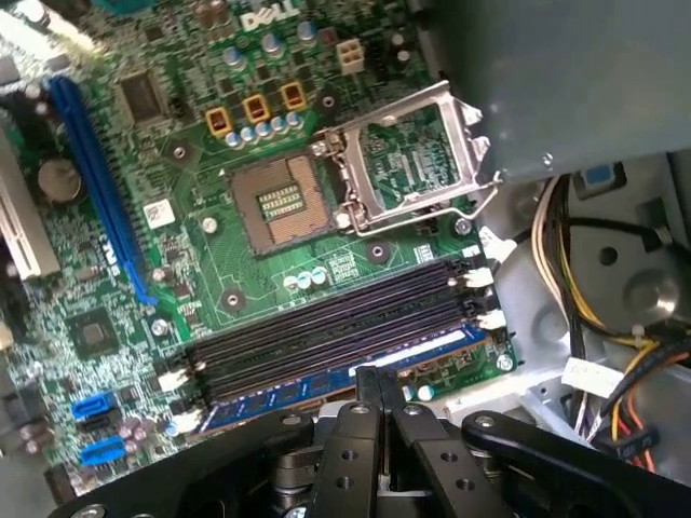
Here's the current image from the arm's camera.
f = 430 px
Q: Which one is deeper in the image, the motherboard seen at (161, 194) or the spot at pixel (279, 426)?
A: The motherboard seen at (161, 194)
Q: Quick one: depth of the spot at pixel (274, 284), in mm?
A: 210 mm
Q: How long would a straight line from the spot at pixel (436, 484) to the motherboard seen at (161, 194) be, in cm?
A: 18.0 cm
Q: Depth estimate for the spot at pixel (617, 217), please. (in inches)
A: 8.6 in
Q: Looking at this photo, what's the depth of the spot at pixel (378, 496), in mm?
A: 82 mm
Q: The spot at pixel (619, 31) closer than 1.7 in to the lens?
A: No
